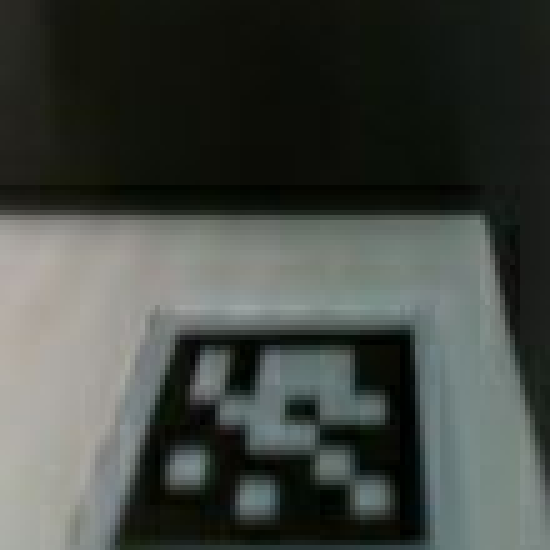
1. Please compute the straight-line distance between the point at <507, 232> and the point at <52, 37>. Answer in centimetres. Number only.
4.7
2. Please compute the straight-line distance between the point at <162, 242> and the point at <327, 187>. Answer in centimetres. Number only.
1.7
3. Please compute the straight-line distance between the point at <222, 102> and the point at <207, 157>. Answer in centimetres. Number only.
0.4
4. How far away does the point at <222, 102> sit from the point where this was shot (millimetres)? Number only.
81
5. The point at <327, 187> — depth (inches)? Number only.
3.2
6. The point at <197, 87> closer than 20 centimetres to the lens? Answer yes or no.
yes
